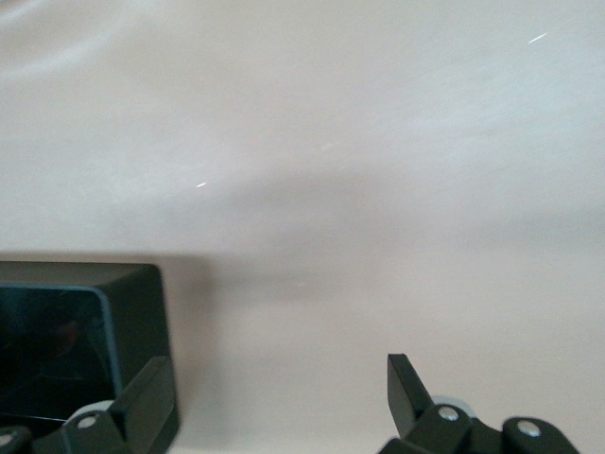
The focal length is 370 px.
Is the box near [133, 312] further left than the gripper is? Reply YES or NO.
YES.
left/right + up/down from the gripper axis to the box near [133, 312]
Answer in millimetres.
In gripper coordinates, pointing the fingers straight at the box near [133, 312] calls for a shift of 157 mm left and 46 mm down.
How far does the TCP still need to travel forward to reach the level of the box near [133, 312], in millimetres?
Counting only the direction the gripper points, the box near [133, 312] is ahead of the jaw tips by 193 mm.
